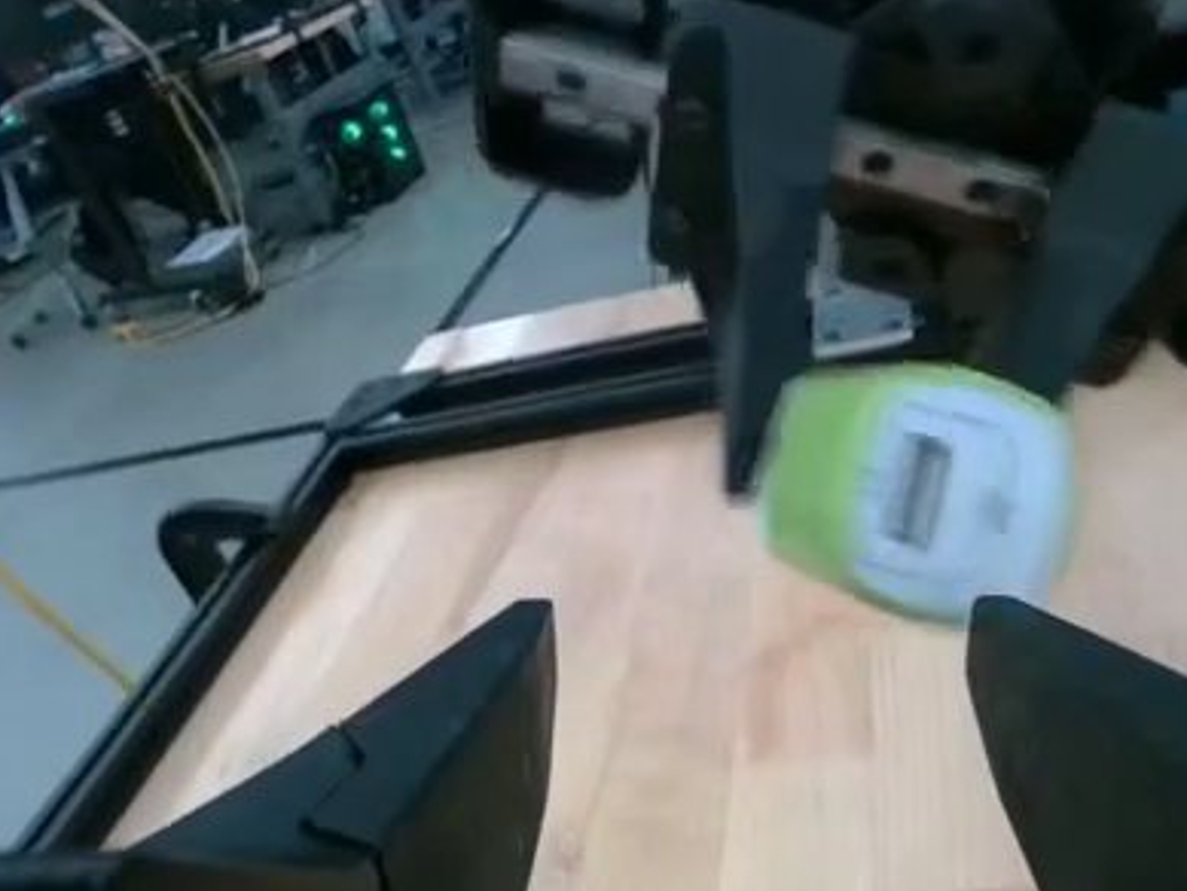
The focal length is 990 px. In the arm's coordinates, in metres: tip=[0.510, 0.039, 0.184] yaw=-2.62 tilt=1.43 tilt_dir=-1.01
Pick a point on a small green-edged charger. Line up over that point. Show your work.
Small green-edged charger: pixel (920, 453)
Going straight down, the gripper lands: below the picture
Gap right in the picture ~ 0.022 m
Gap up in the picture ~ 0.013 m
Picture right, in the arm's axes = (cos(yaw), sin(yaw)) = (cos(-2.62), sin(-2.62)) = (-0.867, -0.498)
Picture up, in the arm's axes = (-sin(yaw), cos(yaw)) = (0.498, -0.867)
Move = gap right * picture right + gap up * picture up = 0.022 * (-0.867, -0.498) + 0.013 * (0.498, -0.867) = (-0.013, -0.022) m
Goal = tip + move = (0.510, 0.039) + (-0.013, -0.022) = (0.497, 0.017) m
Length of the move = sqrt((-0.013)**2 + (-0.022)**2) = 0.026 m
Already lined up (within 0.02 m)? 0.026 >= 0.02, so no
